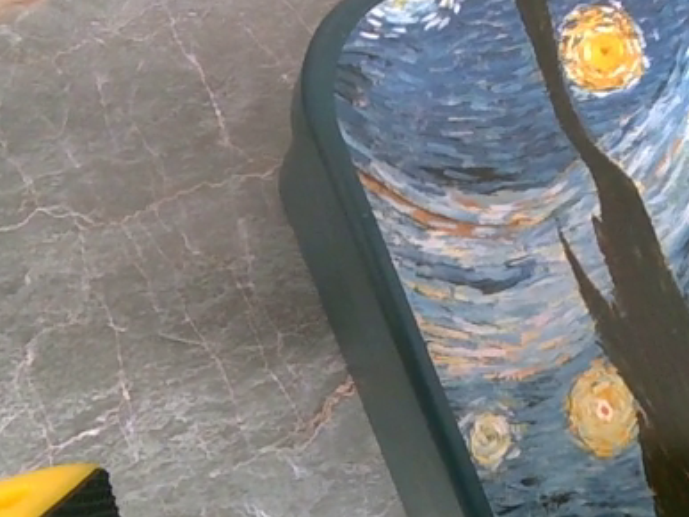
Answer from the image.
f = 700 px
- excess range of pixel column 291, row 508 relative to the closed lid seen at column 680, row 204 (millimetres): 64
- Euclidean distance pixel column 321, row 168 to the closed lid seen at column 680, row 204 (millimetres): 47
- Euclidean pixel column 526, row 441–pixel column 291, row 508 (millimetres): 83
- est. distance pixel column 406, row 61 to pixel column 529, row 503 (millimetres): 55
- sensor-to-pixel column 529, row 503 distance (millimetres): 83
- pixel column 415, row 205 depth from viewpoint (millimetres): 83
